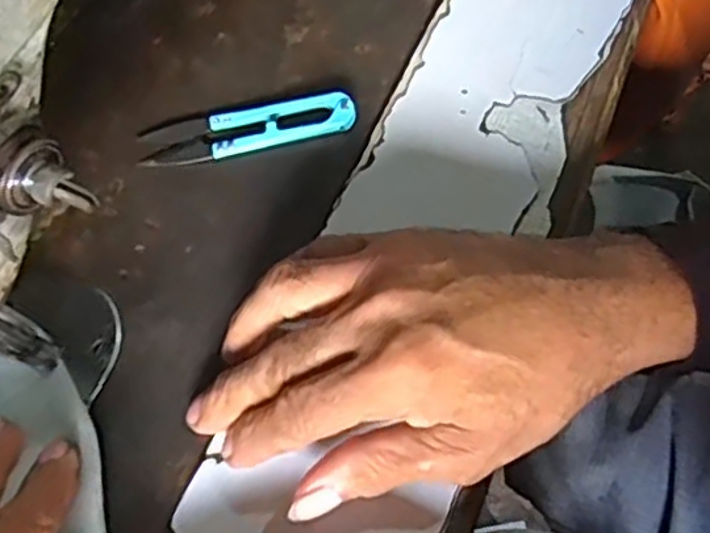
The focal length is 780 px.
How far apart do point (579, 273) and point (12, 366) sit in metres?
0.23

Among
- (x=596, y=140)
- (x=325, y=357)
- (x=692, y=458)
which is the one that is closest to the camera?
(x=325, y=357)

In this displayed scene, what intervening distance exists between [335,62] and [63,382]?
0.19 m

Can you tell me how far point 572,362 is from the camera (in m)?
0.28

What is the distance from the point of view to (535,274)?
0.29 metres

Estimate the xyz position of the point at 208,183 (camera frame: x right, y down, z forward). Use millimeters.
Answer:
(-68, -41, 379)

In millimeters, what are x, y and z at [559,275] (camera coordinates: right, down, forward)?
(79, 3, 293)

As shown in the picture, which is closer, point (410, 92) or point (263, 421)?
point (263, 421)

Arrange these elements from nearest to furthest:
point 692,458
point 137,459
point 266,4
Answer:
point 137,459 → point 266,4 → point 692,458

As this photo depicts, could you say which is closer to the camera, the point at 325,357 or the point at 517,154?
the point at 325,357

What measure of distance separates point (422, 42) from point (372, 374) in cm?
19.6

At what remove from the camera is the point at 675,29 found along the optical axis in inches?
17.89

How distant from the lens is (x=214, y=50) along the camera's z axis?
1.342 feet

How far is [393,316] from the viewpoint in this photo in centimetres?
27.7

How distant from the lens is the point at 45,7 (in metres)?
0.23

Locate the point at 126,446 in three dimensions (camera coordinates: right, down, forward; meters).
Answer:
(-0.088, 0.069, 0.341)

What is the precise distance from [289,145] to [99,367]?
4.99 inches

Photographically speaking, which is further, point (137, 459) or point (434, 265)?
point (137, 459)

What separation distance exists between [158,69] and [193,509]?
21.6 cm

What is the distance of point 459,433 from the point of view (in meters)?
0.28

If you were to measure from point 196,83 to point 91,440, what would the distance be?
0.578ft

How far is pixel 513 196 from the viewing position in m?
0.35

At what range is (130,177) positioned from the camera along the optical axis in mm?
385
